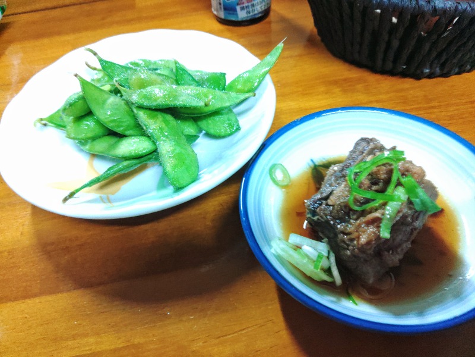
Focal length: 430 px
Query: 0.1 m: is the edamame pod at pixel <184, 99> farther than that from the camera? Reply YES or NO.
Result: YES
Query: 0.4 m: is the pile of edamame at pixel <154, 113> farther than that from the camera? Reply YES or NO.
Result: NO
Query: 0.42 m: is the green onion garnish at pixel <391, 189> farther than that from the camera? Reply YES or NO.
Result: NO
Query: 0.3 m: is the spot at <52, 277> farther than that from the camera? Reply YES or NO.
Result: NO
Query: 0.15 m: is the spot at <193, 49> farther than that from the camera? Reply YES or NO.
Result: YES
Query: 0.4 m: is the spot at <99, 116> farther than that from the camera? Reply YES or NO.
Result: NO
